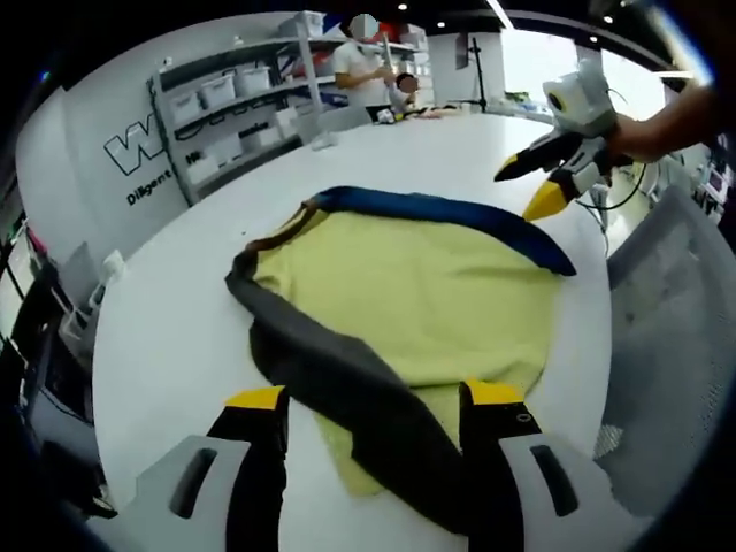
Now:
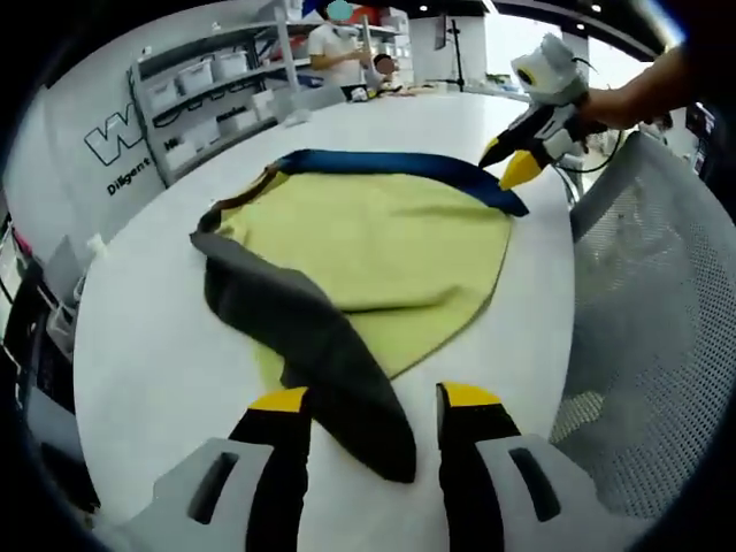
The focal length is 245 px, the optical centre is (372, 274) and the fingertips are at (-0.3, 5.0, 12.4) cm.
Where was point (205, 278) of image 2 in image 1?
[250, 336]
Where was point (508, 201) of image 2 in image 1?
[557, 261]
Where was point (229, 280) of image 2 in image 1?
[288, 354]
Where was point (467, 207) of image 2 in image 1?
[518, 267]
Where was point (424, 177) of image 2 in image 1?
[471, 228]
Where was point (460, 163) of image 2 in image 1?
[506, 215]
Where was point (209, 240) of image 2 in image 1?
[252, 294]
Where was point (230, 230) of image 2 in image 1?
[273, 280]
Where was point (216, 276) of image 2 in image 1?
[270, 346]
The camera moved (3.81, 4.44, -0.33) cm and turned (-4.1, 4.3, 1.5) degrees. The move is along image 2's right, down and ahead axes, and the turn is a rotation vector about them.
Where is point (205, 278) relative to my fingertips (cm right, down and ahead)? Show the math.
Same point in image 1: (250, 336)
Lens distortion: too large to triangulate
Depth by eye ≈ 21.1 cm
Right of the camera ≈ -17.4 cm
Down from the camera ≈ 0.4 cm
Offset = (right, down, depth) - fingertips = (-17.4, 0.4, 21.1) - (-0.3, 5.0, 12.4) = (-17.1, -4.6, 8.7) cm
Between the fingers? no
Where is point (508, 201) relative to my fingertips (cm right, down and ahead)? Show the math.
Same point in image 1: (557, 261)
Lens distortion: too large to triangulate
Depth by eye ≈ 23.7 cm
Right of the camera ≈ 15.5 cm
Down from the camera ≈ -8.2 cm
Offset = (right, down, depth) - fingertips = (15.5, -8.2, 23.7) - (-0.3, 5.0, 12.4) = (15.8, -13.2, 11.3) cm
Between the fingers? no
